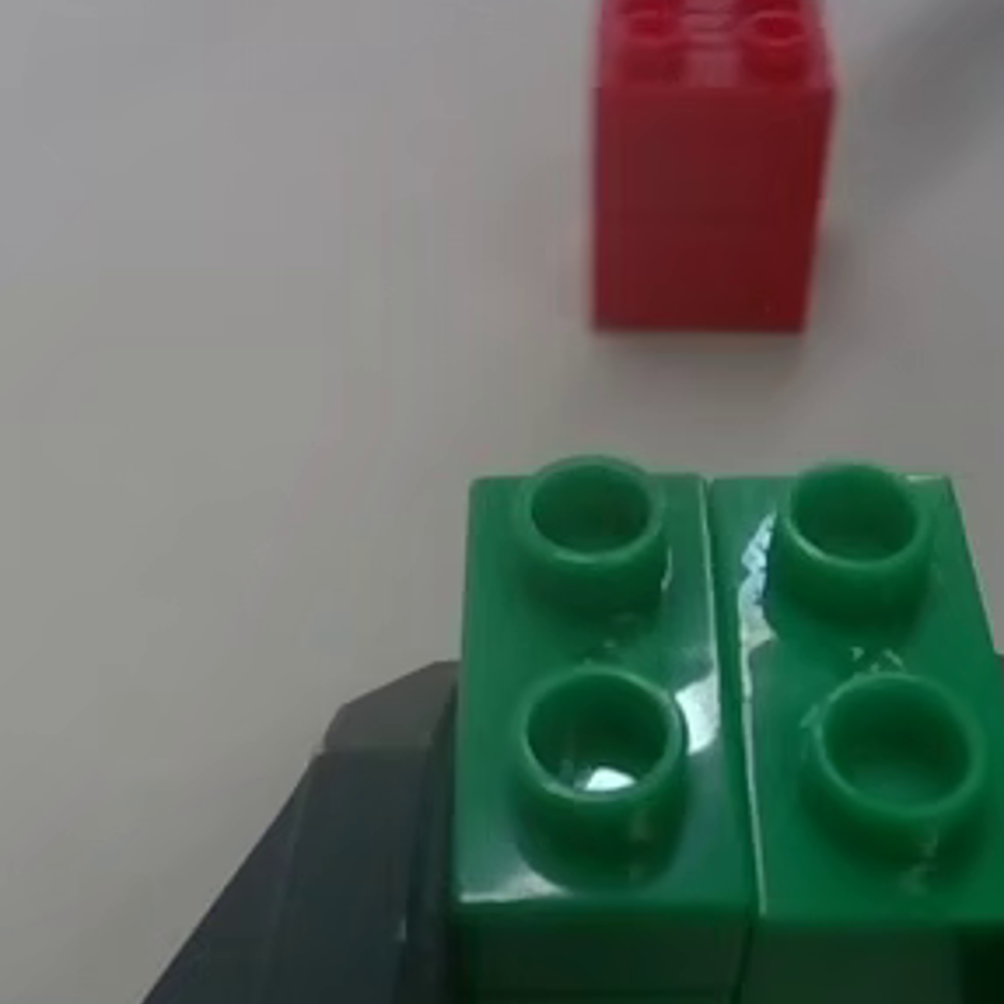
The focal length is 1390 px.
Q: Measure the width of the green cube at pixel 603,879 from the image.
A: approx. 1.5 centimetres
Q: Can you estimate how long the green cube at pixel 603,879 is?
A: approx. 3.2 centimetres
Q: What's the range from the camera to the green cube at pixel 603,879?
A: approx. 7.2 centimetres
